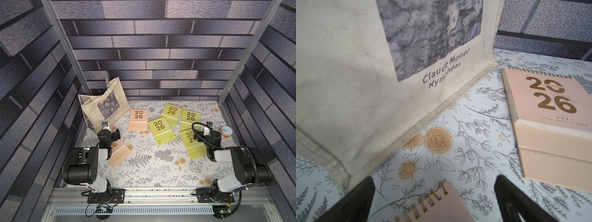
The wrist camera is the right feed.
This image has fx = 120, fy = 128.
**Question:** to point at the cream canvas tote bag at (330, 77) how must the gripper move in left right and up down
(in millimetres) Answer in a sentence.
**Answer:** The lateral and vertical move bringing the gripper in line with the cream canvas tote bag at (330, 77) is 69 millimetres left and 69 millimetres up.

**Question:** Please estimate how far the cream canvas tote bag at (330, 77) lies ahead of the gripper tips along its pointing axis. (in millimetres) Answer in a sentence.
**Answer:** For the fingertips to be even with the cream canvas tote bag at (330, 77), the arm must advance 22 millimetres.

